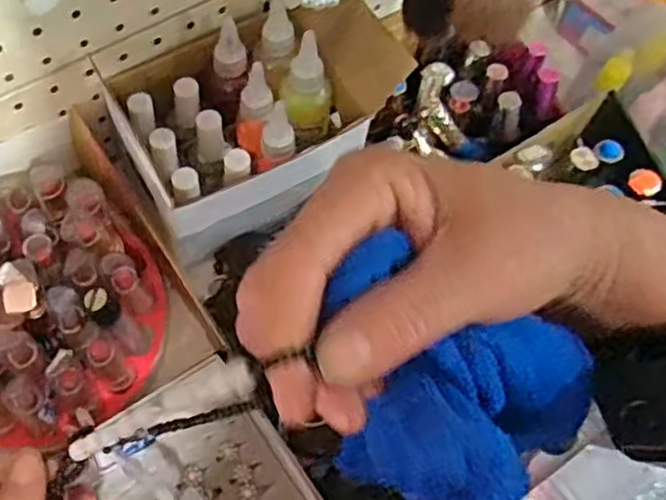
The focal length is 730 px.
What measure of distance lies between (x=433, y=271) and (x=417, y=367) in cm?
3.7

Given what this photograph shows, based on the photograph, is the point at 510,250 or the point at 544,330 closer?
the point at 510,250

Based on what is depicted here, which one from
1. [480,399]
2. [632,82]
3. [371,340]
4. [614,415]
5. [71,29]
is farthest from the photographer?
[632,82]

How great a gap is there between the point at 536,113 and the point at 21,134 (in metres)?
0.423

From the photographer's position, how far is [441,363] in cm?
23.7

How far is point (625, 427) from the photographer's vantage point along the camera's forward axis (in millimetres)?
263

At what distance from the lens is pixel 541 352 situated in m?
0.268

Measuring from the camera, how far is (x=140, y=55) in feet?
1.509

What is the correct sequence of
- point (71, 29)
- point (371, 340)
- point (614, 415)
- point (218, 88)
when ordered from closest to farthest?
point (371, 340) → point (614, 415) → point (71, 29) → point (218, 88)

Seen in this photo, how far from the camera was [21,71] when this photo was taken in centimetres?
41.1

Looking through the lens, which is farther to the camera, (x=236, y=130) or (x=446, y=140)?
(x=446, y=140)

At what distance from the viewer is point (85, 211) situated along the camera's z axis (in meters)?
0.425

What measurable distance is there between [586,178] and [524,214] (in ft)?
1.305

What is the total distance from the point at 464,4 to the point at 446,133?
24.1 centimetres

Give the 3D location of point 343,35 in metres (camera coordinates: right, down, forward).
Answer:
(0.005, -0.139, 0.483)

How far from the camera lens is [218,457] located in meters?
0.427

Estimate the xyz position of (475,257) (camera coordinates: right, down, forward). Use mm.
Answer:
(39, 2, 218)

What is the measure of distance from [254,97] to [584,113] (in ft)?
0.970

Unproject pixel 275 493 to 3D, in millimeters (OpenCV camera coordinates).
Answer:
(-34, 139, 421)

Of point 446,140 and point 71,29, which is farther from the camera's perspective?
point 446,140

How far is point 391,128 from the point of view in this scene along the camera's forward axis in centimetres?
61.7

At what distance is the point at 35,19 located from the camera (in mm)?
389
